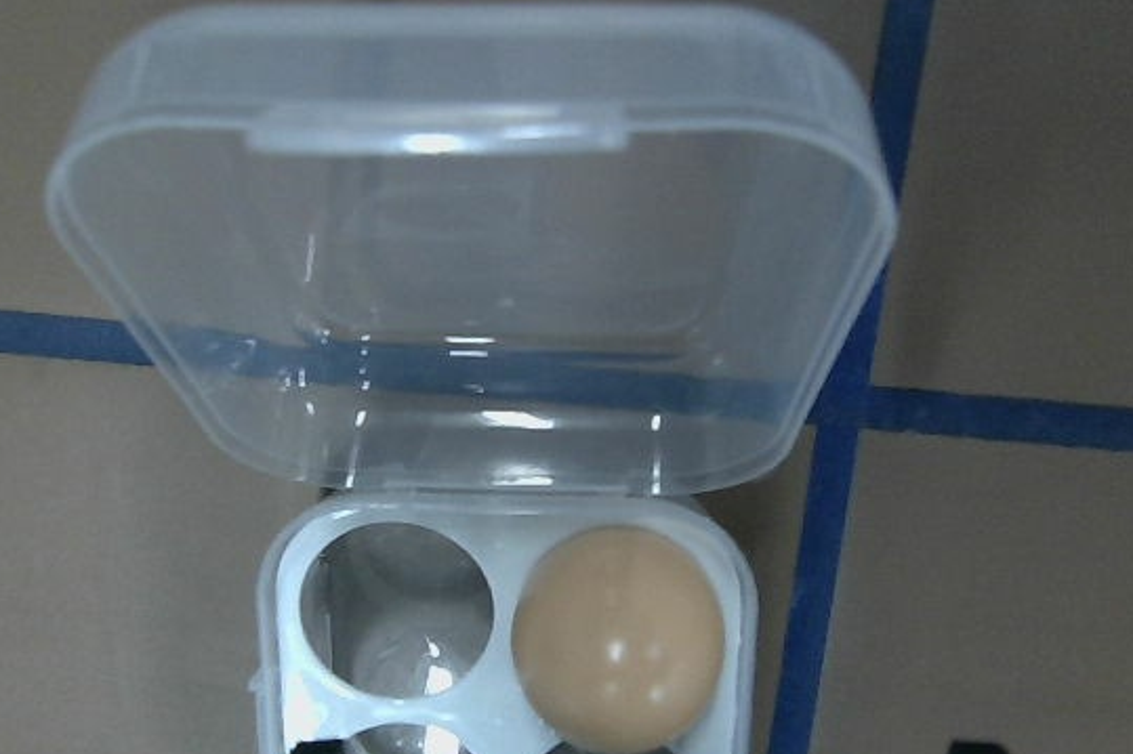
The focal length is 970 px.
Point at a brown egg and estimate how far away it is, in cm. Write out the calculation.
Pixel: (619, 626)
Endpoints: (513, 641), (722, 641)
Apparent size = 722 - 513 = 209 px
True size: about 4.0 cm
Depth = focal length * true size / apparent size = 970 * 4.0 / 209 = 18.6 cm
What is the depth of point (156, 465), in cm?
23.3
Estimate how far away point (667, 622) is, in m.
0.183
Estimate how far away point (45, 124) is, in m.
0.216
